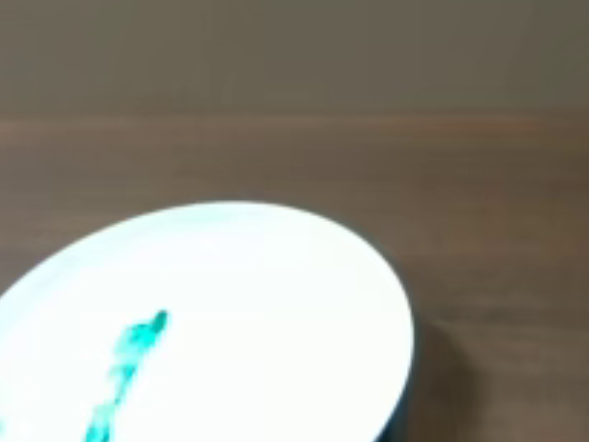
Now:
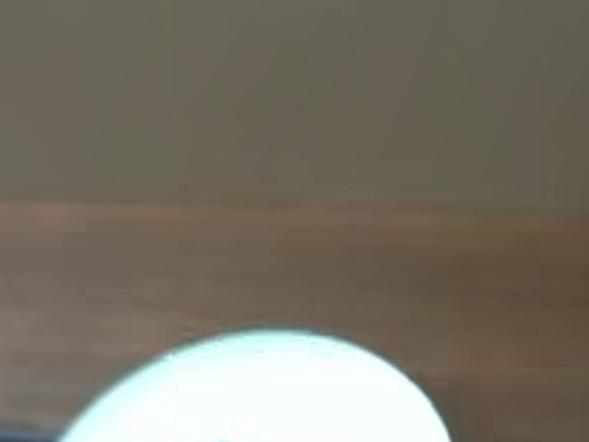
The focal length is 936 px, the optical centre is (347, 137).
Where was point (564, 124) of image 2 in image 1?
[525, 17]
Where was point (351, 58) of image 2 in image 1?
out of view
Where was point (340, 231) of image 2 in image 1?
[295, 134]
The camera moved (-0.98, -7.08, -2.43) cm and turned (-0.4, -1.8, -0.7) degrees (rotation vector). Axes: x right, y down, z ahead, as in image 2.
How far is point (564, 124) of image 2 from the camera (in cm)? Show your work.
Match in image 1: (525, 17)
Lens distortion: small
Without the rotation = (525, 17) rotated by (0.4, 1.8, 0.7) degrees = (557, 12)
Parallax in y = 12 - 124 = -112 px
Pixels from centre = 12 - 137 = -125 px
Depth = (focal length * move down - pixels from centre * move ahead) / parallax = (936 * (-7.08) - (-125) * (-2.43)) / (-112) = (-6626.88 - 303.75) / (-112) = -6930.63 / (-112) = 61.9 cm
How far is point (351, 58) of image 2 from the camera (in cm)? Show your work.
Match in image 1: out of view, so can't triangulate
Depth ≈ 61.9 cm
